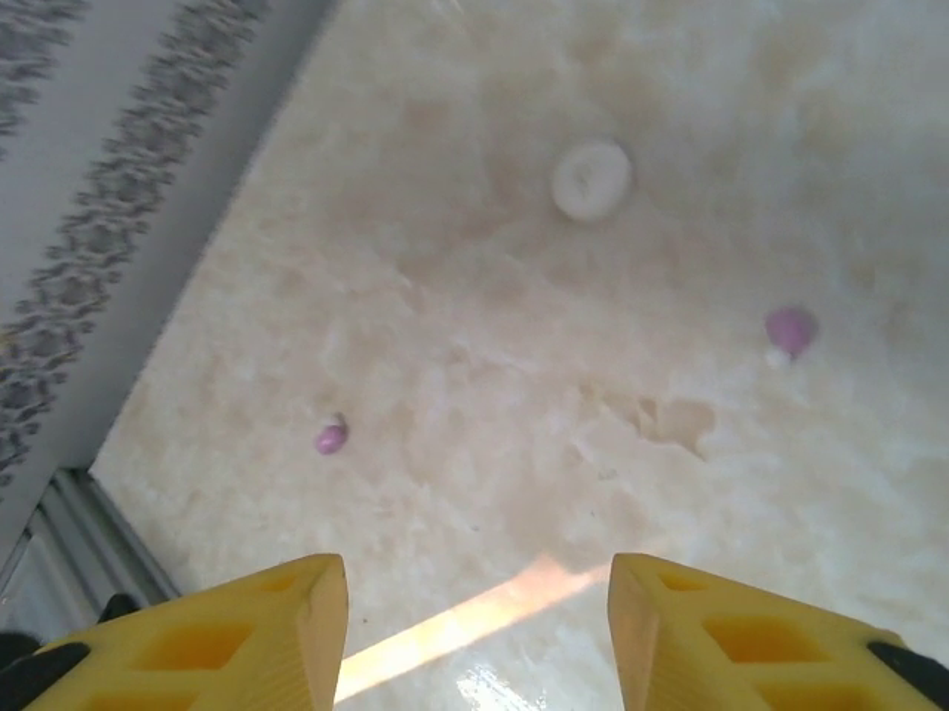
Looking at this photo, which direction (right or left) should the gripper shift to avoid the white disc?
Answer:
left
To bring the white disc to the earbud, should the robot move it toward the left or the right side of the image?
Answer:
left
Toward the earbud, does the white disc need to move up or down in the image?
Answer:
down
